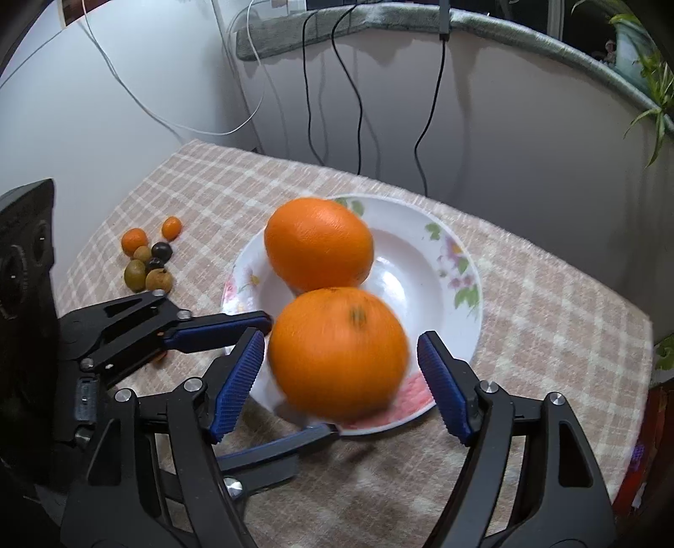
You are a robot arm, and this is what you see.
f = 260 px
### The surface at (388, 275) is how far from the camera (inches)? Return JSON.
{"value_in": 7.8}

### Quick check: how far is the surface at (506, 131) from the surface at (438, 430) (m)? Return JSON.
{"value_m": 0.371}

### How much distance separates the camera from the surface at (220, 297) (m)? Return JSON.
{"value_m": 0.215}

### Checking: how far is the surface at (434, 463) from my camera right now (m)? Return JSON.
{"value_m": 0.123}

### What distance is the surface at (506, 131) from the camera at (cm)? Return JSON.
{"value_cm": 27.5}

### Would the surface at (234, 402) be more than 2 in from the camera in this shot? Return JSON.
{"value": true}

